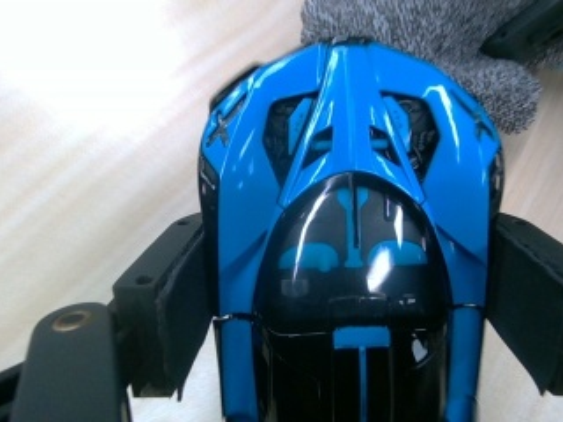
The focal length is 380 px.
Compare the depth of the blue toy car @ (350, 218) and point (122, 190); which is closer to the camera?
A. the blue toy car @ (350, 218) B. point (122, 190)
A
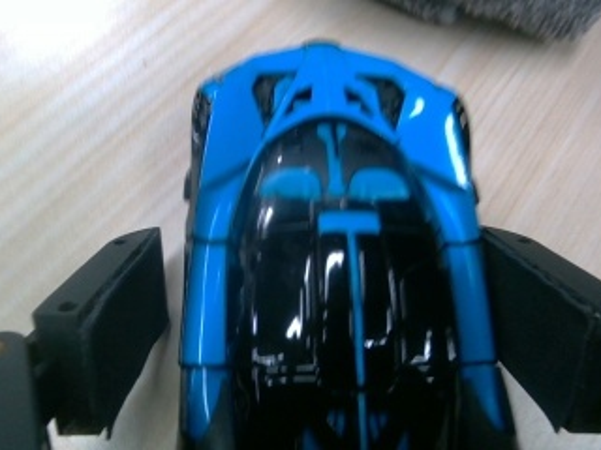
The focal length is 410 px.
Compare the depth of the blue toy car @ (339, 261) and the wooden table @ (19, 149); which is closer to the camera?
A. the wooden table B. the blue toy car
B
